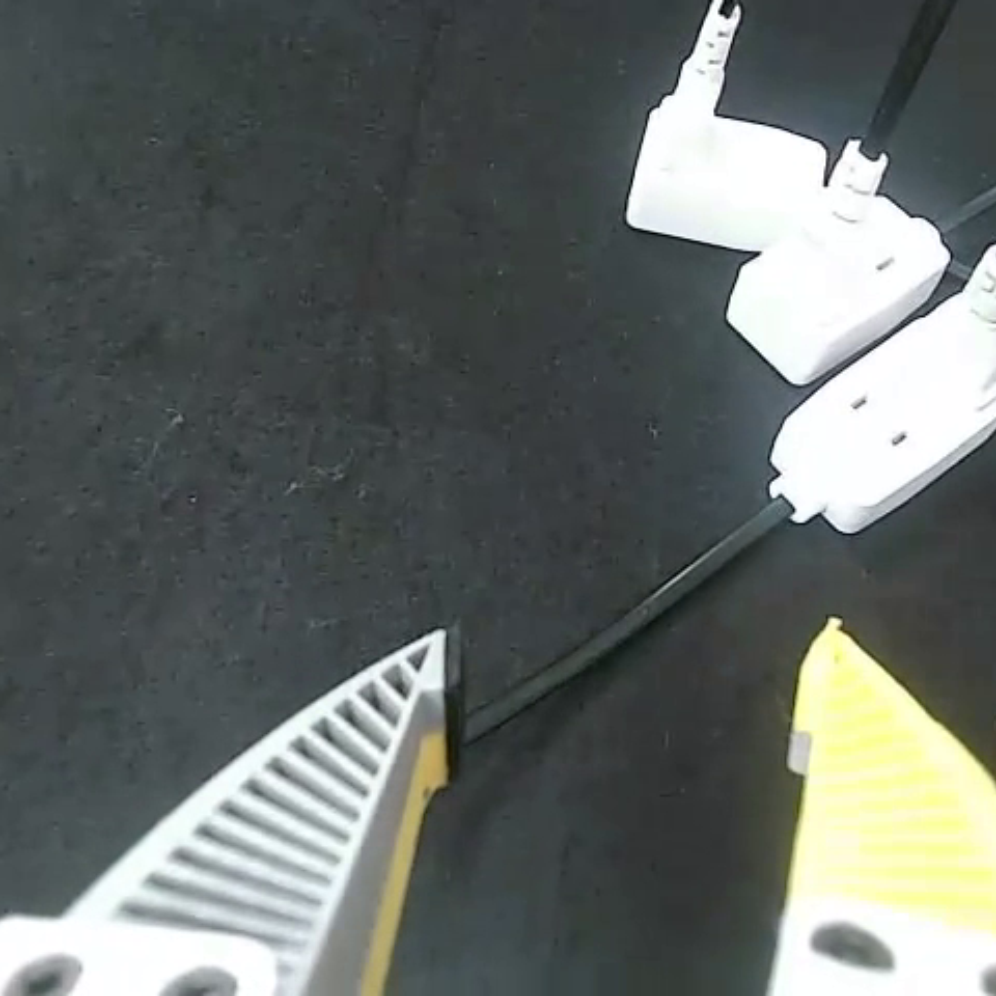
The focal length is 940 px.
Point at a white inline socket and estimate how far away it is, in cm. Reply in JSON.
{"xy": [911, 409], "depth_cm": 20.5}
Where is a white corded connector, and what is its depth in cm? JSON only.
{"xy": [723, 181], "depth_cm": 23.9}
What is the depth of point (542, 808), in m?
0.190
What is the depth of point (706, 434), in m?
0.227
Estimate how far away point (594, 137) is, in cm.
27.0
